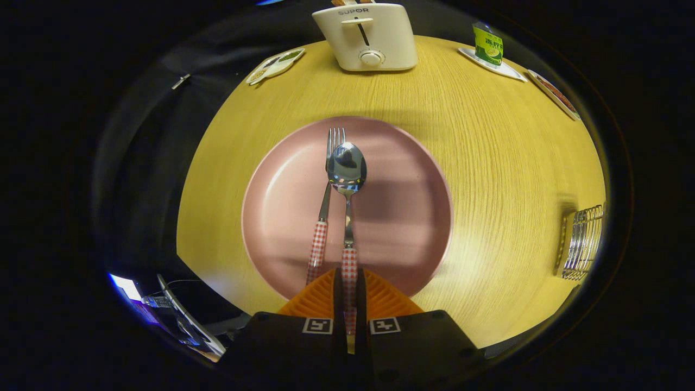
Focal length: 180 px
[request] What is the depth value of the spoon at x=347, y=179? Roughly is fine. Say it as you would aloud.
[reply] Seventeen centimetres.
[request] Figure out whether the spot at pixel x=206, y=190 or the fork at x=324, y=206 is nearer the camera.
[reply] The fork at x=324, y=206.
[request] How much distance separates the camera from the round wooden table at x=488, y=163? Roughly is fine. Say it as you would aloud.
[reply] Fourteen centimetres.
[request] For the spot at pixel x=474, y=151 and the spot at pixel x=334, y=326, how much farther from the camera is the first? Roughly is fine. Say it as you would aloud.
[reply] Nine centimetres.
